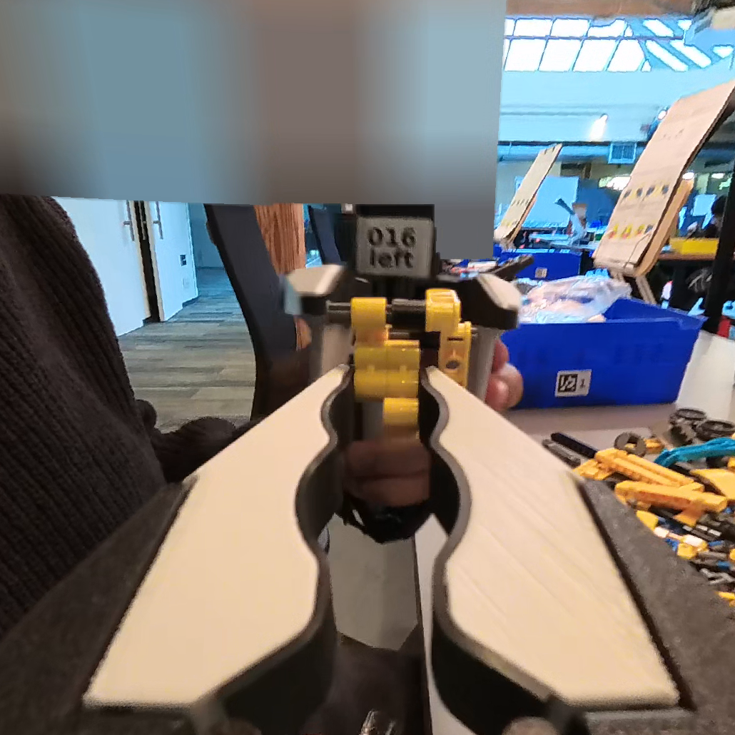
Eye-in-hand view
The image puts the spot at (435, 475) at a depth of 10.7cm.
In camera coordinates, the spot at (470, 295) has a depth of 18.5cm.
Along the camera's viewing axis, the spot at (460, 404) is 11.6cm out.
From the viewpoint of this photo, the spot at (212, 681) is 6.2cm away.
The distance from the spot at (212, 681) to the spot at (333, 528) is 40.0cm.
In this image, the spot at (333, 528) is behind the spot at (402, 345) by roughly 31.2cm.
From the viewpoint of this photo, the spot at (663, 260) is 429.5cm away.
